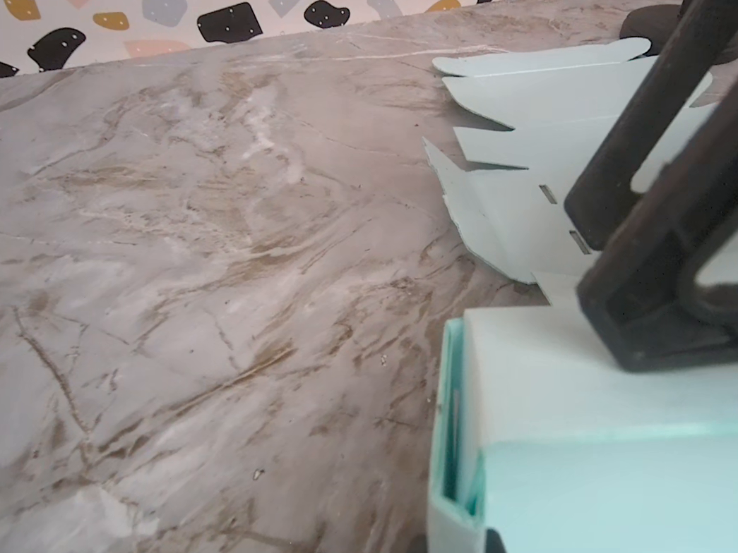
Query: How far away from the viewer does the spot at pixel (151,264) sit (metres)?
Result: Depth: 0.273 metres.
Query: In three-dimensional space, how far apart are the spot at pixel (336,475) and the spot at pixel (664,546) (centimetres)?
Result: roughly 11.1 centimetres
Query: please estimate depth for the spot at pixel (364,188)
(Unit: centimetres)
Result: Depth: 30.4 centimetres.
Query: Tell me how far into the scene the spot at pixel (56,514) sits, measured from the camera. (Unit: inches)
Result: That's 7.3 inches.
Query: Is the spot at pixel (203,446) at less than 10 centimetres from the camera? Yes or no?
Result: No
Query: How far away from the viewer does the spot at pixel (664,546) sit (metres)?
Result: Its depth is about 0.123 metres.
